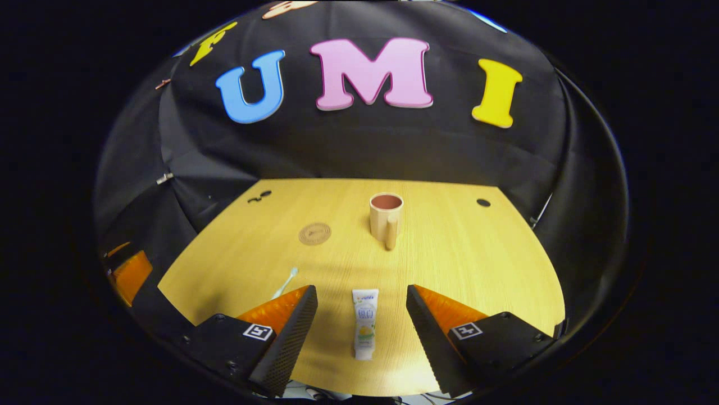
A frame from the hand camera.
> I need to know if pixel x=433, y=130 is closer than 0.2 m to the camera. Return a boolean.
False
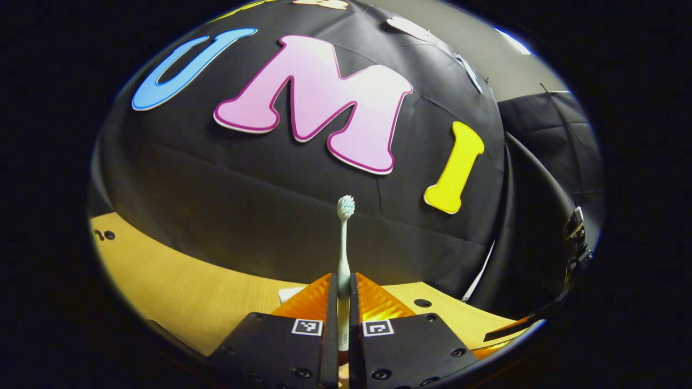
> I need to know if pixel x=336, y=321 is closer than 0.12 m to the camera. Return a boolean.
True
